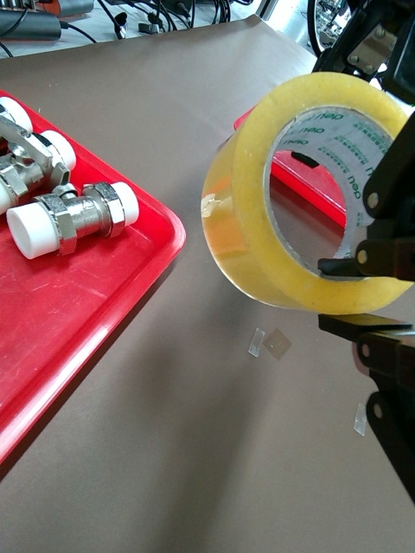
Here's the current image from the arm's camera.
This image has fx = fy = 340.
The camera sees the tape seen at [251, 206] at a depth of 5.2 inches.
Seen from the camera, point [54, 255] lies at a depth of 11.4 inches.
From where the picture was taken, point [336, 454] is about 11.9 inches away.
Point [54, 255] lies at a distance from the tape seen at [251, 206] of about 8.6 inches.
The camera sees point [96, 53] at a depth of 20.3 inches.
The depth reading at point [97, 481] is 8.5 inches.
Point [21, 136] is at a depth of 10.5 inches.
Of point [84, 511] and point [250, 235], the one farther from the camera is point [84, 511].
